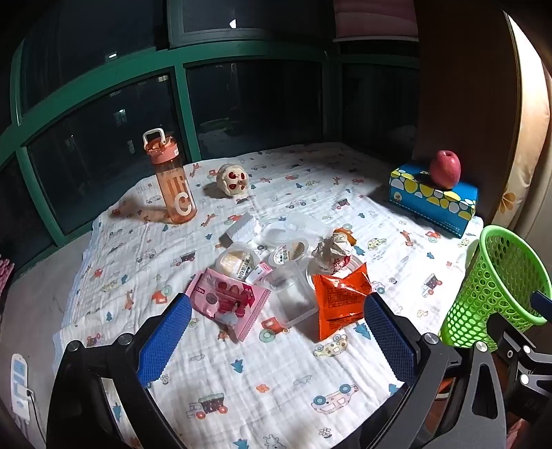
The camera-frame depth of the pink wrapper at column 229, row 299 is 288 millimetres.
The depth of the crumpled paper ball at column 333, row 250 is 295 millimetres.
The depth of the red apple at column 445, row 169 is 325 millimetres.
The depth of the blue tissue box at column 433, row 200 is 368 millimetres.
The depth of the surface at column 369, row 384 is 187 millimetres.
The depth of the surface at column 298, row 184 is 595 millimetres.
